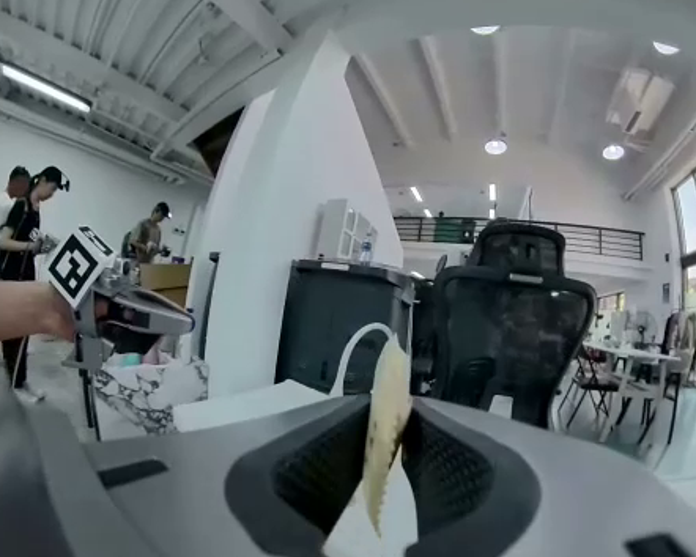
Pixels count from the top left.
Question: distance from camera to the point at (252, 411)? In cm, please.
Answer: 67.3 cm

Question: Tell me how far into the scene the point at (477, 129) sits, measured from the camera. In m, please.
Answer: 4.731 m

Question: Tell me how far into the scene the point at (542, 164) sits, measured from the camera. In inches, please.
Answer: 164.0 in

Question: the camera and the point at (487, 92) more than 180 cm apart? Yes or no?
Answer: yes

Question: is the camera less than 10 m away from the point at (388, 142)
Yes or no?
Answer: yes

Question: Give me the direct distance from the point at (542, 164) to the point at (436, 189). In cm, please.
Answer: 280.1 cm

